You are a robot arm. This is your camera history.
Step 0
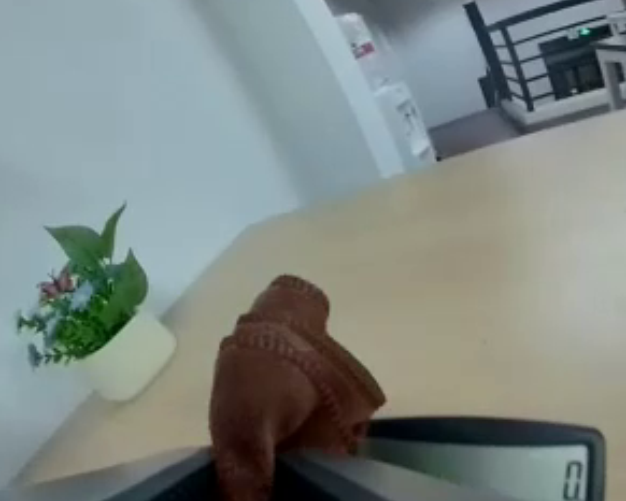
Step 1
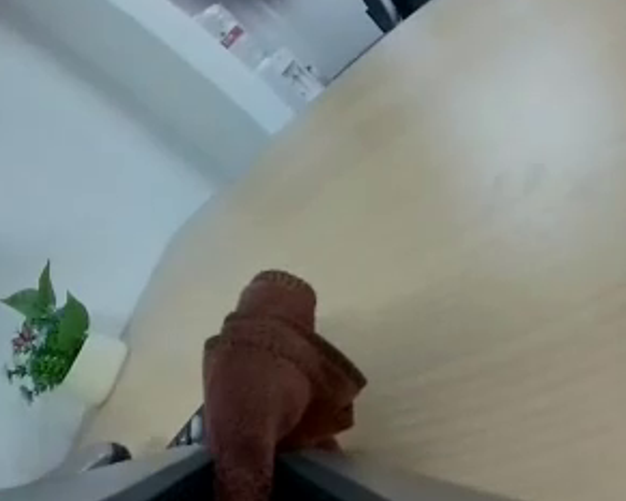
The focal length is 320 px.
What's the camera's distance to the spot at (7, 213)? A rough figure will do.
Somewhere near 523 mm.
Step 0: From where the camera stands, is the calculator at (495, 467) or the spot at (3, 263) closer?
Closer: the calculator at (495, 467)
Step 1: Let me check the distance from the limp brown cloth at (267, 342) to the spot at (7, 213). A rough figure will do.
Around 784 mm.
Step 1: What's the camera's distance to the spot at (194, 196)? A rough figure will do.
Estimated at 1076 mm.
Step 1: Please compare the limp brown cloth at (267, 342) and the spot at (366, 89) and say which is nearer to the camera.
The limp brown cloth at (267, 342) is closest.
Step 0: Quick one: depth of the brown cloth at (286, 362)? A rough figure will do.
It's about 103 mm away.
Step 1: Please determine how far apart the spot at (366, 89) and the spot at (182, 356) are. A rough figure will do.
428 mm
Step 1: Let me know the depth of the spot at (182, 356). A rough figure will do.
Close to 331 mm.
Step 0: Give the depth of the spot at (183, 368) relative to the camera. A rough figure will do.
Somewhere near 357 mm.
